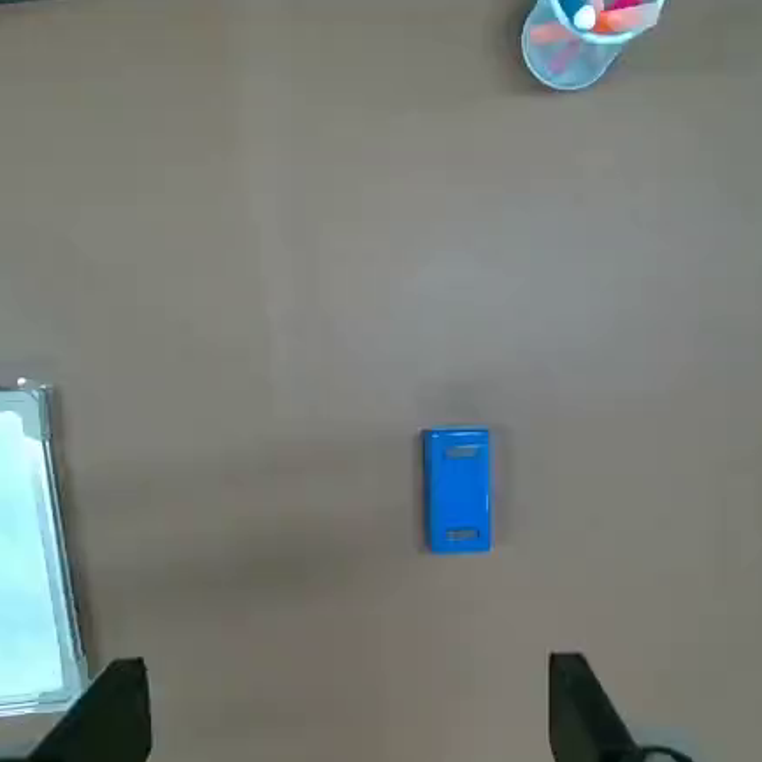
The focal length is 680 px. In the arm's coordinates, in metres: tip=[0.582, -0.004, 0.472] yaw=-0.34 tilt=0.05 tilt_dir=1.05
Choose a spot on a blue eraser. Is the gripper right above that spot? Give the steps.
Blue eraser: pixel (457, 452)
Spot straight below the gripper: (380, 447)
Gap right in the image ~ 0.067 m
Gap up in the image ~ -0.002 m
Image right, in the arm's axes = (cos(yaw), sin(yaw)) = (cos(-0.34), sin(-0.34)) = (0.943, -0.333)
Image up, in the arm's axes = (-sin(yaw), cos(yaw)) = (0.333, 0.943)
Move = gap right * image right + gap up * image up = 0.067 * (0.943, -0.333) + (-0.002) * (0.333, 0.943) = (0.063, -0.024) m
Target = tip + move = (0.582, -0.004) + (0.063, -0.024) = (0.645, -0.028) m
Distance to move = sqrt(0.063**2 + (-0.024)**2) = 0.067 m
Lined up (within 0.02 m)? 0.067 >= 0.02, so no
